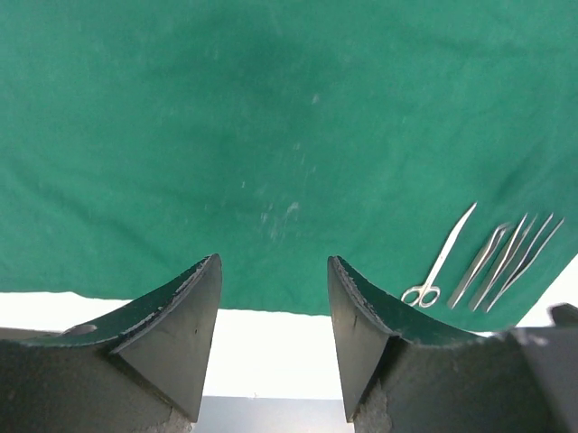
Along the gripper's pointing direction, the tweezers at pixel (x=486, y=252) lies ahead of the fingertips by 5 inches.
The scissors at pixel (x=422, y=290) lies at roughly 15 inches from the camera.
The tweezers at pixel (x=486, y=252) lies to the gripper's right.
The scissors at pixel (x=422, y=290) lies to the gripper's right.
